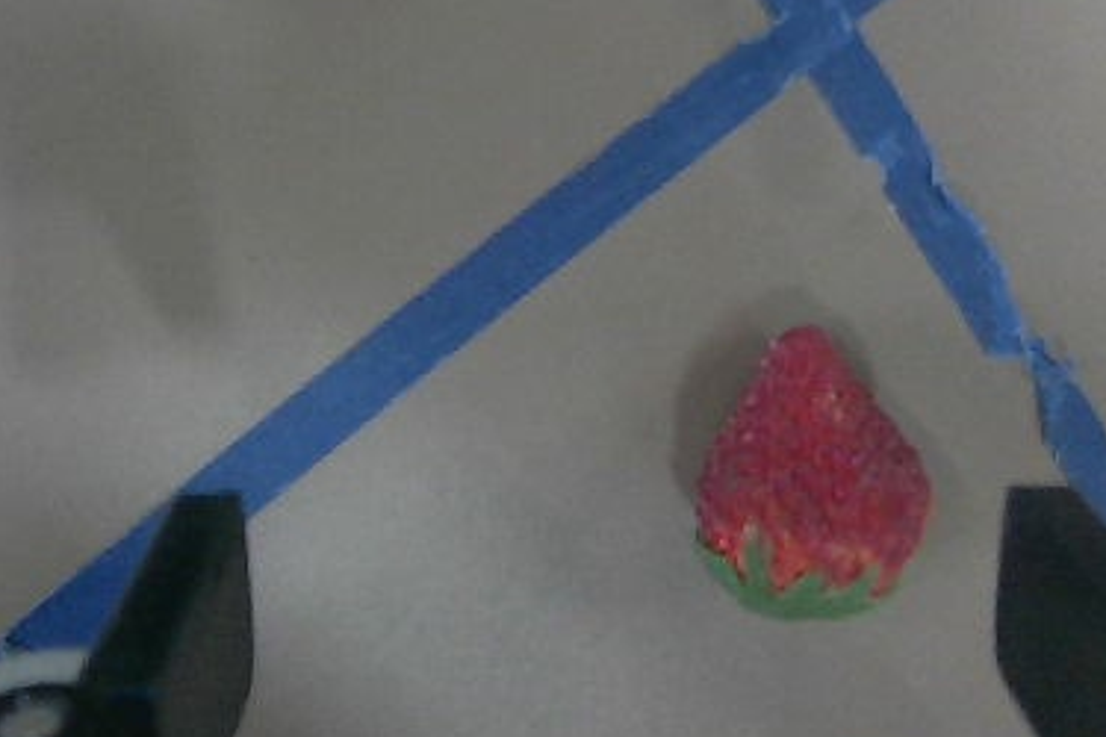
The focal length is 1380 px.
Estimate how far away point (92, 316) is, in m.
0.175
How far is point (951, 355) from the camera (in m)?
0.209
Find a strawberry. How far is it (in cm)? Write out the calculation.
Position in the image: (812, 487)
Opposite edges: (750, 605), (872, 400)
Apparent span = sqrt((872 - 750)^2 + (605 - 400)^2) = 239 px
Real span: about 3.2 cm
Distance = focal length * real span / apparent span = 1380 * 3.2 / 239 = 18.5 cm
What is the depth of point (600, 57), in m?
0.185
